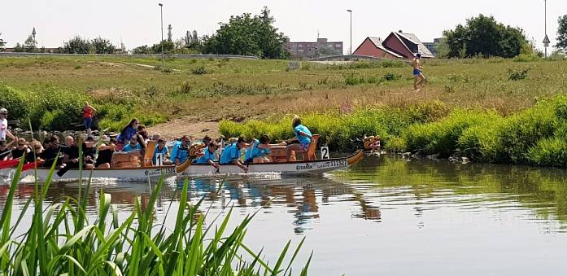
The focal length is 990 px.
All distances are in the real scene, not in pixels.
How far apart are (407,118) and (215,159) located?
9.61 m

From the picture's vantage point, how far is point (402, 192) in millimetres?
21460

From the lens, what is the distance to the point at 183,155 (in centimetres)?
2479

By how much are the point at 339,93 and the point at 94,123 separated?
11990 millimetres

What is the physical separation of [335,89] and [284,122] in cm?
1332

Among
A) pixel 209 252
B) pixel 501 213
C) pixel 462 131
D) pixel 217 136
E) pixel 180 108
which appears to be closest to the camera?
pixel 209 252

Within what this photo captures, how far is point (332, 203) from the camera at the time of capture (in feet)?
65.5

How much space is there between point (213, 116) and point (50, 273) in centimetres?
3815

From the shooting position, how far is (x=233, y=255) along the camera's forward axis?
5.94m

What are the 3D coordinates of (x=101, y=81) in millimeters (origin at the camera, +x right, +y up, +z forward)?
(-12177, 3806, 65708)

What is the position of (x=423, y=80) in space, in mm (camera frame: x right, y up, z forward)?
(6103, 2519, 43129)

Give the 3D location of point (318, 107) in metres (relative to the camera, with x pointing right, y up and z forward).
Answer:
(1.33, 1.17, 37.51)

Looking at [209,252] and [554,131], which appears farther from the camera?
[554,131]

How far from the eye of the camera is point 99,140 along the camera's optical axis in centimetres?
518

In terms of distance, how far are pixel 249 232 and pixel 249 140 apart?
64.9 ft

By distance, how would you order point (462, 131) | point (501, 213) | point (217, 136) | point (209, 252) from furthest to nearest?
point (217, 136), point (462, 131), point (501, 213), point (209, 252)

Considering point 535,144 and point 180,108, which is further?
point 180,108

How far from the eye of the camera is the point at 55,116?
48513 mm

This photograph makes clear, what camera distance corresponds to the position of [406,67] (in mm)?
67753

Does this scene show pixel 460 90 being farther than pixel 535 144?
Yes

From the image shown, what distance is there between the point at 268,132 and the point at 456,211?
16.7m

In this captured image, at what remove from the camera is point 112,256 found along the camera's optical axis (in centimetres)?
678

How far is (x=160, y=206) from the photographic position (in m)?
19.9
